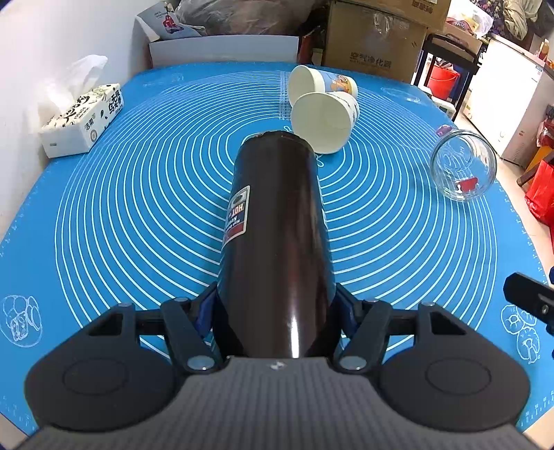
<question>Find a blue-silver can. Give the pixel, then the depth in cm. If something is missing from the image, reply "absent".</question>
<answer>absent</answer>
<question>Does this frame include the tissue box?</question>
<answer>yep</answer>
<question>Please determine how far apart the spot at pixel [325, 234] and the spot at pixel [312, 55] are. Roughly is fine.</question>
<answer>62 cm</answer>
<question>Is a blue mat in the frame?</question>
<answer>yep</answer>
